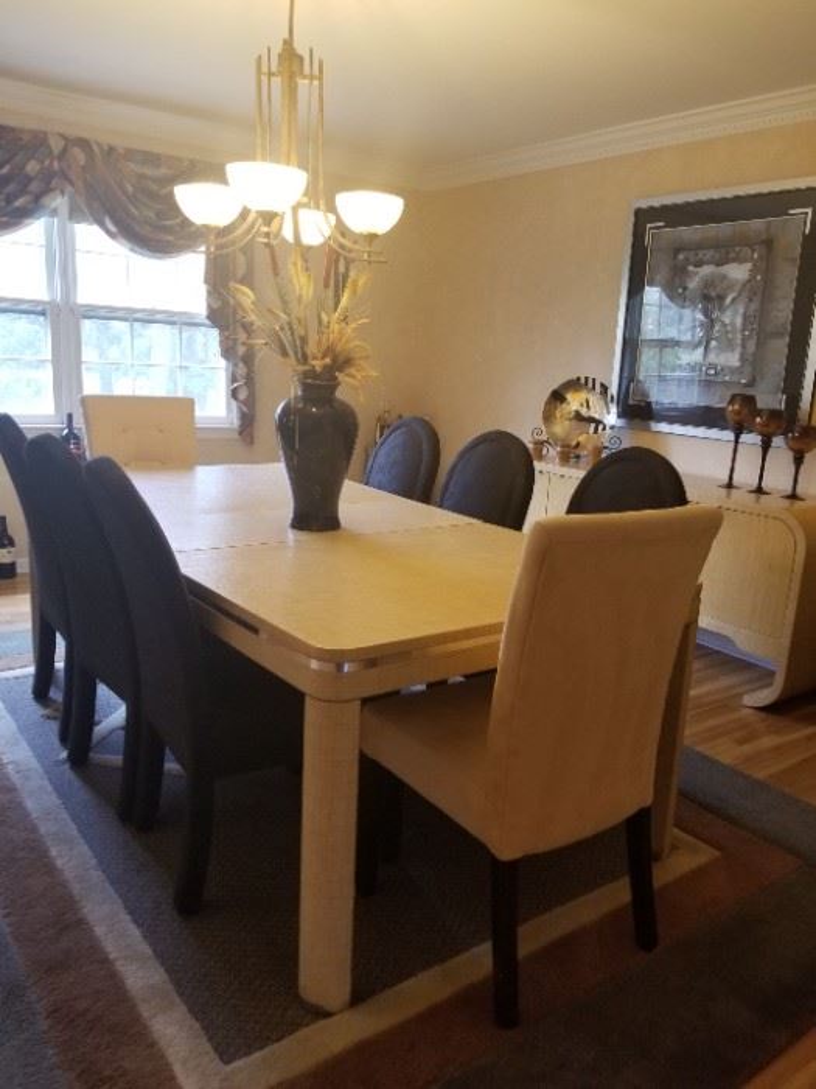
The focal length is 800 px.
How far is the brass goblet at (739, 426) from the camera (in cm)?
331.1
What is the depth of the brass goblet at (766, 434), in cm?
321.3
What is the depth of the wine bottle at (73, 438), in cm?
403.1
